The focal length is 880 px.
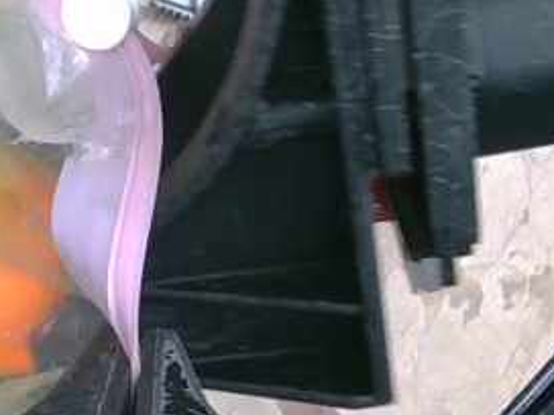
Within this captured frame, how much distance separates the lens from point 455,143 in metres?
0.18

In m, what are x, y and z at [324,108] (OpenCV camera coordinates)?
(0.008, -0.017, 0.157)

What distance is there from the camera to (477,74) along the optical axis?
183 mm

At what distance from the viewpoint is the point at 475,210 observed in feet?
0.62

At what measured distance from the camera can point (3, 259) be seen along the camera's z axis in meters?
0.19

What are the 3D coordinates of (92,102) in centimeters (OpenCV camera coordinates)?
(-3.9, -2.2, 18.1)

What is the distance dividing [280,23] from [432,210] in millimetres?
61

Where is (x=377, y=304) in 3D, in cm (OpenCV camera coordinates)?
(1.9, 1.9, 17.4)

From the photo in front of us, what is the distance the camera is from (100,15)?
0.602 feet

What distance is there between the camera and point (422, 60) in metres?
0.17

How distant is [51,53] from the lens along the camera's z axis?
0.19m

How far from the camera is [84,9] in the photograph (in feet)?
0.60

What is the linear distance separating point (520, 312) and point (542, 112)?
0.32 m

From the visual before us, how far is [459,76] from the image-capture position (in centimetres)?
17.3
